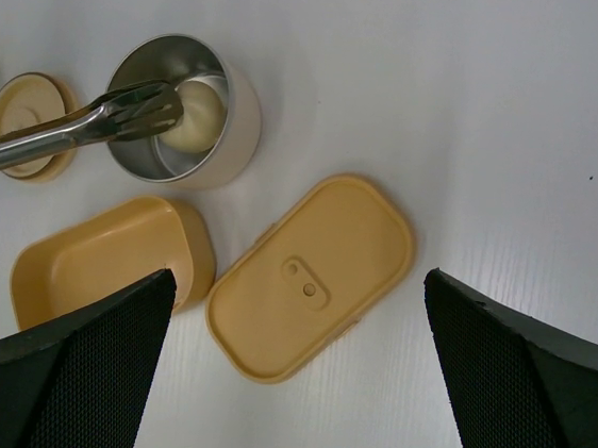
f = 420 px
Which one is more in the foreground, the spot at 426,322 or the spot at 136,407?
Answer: the spot at 136,407
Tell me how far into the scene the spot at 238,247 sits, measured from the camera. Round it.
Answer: 14 inches
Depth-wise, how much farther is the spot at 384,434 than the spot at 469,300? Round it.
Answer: 8 inches
